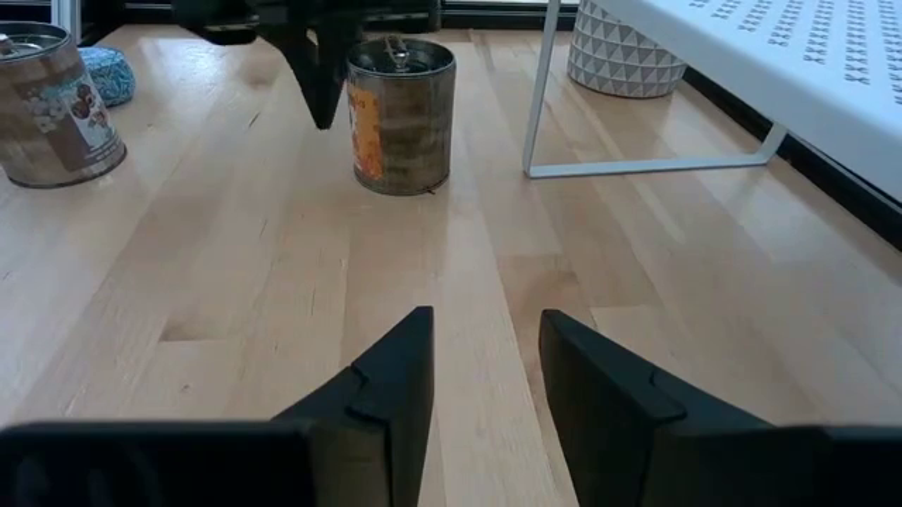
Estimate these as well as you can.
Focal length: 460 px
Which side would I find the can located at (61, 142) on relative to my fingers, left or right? I'm going with left.
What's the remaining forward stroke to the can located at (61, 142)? The can located at (61, 142) is 9 inches ahead.
